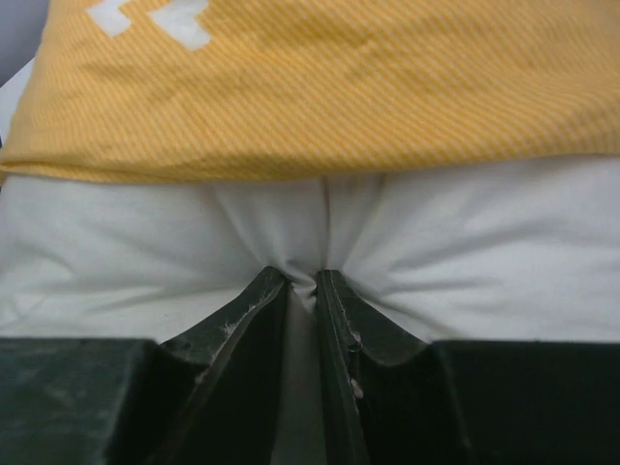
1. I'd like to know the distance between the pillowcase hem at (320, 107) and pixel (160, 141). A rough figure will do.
5 cm
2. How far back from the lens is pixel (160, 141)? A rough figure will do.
12 cm
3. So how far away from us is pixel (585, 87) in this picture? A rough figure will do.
11 cm
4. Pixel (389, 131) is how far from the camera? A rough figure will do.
11 cm
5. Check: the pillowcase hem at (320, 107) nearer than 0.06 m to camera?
no
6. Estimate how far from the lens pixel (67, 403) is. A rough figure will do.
3 cm
